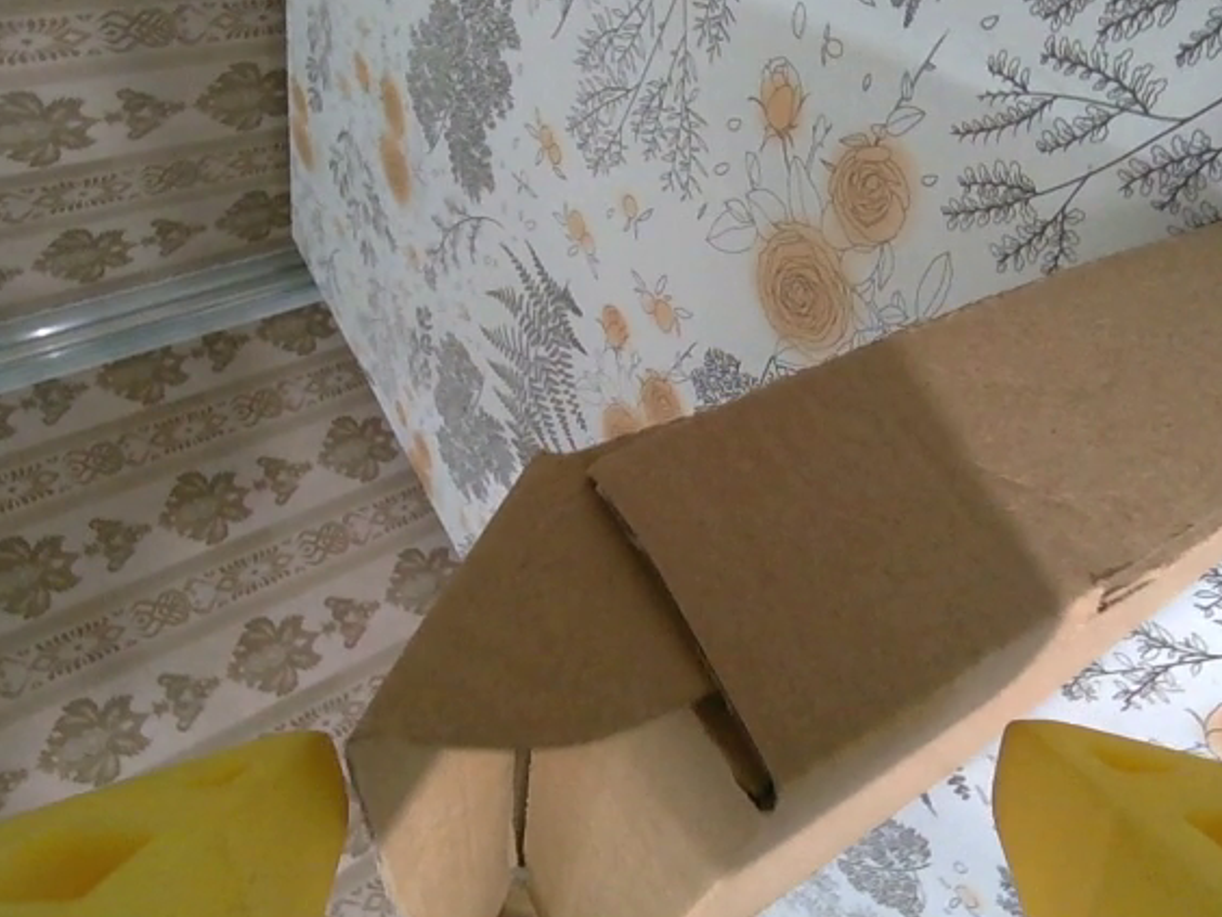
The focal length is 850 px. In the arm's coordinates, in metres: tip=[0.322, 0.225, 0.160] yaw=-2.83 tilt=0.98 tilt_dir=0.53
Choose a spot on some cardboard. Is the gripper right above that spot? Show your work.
Cardboard: pixel (737, 625)
Going straight down, the gripper lands at: (680, 762)
Gap right in the picture: about -0.001 m
Gap up in the picture: about 0.017 m
Picture right, in the arm's axes = (cos(yaw), sin(yaw)) = (cos(-2.83), sin(-2.83)) = (-0.952, -0.307)
Picture up, in the arm's axes = (-sin(yaw), cos(yaw)) = (0.307, -0.952)
Move = gap right * picture right + gap up * picture up = -0.001 * (-0.952, -0.307) + 0.017 * (0.307, -0.952) = (0.006, -0.016) m
Goal = tip + move = (0.322, 0.225) + (0.006, -0.016) = (0.328, 0.209) m
Length of the move = sqrt(0.006^2 + (-0.016)^2) = 0.017 m
Lined up (within 0.02 m)? 0.017 < 0.02, so yes
